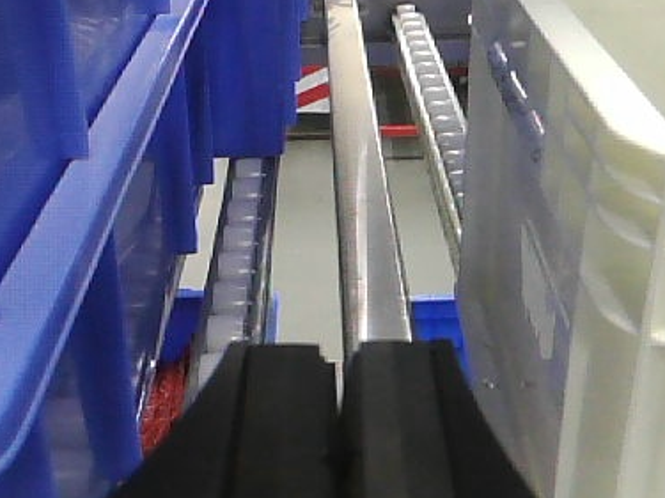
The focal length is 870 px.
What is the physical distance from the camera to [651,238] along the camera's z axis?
8.28 inches

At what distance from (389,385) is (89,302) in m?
0.252

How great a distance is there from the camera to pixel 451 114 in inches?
31.68

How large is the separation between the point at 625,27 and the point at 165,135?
257mm

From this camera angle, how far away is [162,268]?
1.682 ft

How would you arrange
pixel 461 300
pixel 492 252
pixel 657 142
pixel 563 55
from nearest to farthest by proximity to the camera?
pixel 657 142 < pixel 563 55 < pixel 492 252 < pixel 461 300

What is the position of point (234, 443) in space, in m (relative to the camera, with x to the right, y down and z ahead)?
(-0.010, 0.021, 0.097)

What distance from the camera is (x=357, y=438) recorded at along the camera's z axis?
9.6 cm

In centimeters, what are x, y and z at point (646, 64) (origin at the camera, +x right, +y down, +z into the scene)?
(16.5, -9.7, 45.9)

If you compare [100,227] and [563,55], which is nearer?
[563,55]

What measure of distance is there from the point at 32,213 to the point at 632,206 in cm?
18.6

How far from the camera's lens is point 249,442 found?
0.098 m

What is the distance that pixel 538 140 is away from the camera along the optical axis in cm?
29.1

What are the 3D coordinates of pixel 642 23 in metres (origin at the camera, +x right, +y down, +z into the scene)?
(0.160, -0.116, 0.447)

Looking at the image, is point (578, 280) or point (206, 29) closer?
point (578, 280)

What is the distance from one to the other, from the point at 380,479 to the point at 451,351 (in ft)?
0.095

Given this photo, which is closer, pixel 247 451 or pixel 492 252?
pixel 247 451

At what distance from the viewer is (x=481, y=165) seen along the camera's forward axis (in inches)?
16.47

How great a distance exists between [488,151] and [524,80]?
9.0 centimetres

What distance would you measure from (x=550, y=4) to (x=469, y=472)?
0.239 m

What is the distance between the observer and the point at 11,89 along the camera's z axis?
270 mm

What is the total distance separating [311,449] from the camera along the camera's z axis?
97mm

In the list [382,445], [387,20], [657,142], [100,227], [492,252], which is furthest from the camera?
[387,20]
